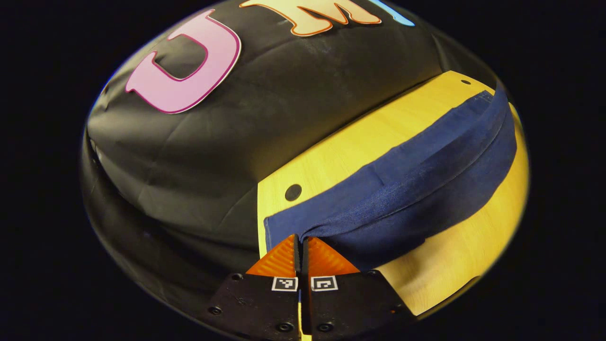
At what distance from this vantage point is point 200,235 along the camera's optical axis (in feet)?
1.68

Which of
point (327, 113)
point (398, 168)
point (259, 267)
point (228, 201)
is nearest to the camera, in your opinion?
point (259, 267)

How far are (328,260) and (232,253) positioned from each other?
0.70m

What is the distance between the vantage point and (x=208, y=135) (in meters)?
0.31

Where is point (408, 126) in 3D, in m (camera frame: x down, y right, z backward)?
(-0.137, 0.271, -0.301)

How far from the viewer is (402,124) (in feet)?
1.03

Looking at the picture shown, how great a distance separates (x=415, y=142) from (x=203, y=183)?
1.954ft

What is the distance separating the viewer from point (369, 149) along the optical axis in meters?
0.34

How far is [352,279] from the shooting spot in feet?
0.20

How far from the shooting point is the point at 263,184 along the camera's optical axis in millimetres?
510

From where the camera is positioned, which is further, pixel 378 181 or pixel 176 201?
pixel 176 201

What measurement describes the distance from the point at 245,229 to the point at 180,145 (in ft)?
1.77

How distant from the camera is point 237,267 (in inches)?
21.29

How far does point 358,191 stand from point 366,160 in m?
0.09

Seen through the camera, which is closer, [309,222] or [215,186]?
[309,222]

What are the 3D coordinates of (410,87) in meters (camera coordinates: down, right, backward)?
(-0.338, 0.374, -0.342)

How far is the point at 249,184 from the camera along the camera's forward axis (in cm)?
49.7

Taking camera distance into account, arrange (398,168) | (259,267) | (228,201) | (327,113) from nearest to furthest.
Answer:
(259,267) < (398,168) < (327,113) < (228,201)

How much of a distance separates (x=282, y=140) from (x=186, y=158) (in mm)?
280

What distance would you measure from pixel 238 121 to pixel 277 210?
272 millimetres

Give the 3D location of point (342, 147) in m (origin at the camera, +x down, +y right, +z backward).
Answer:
(-0.084, 0.112, -0.405)

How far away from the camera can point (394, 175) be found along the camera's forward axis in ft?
0.85
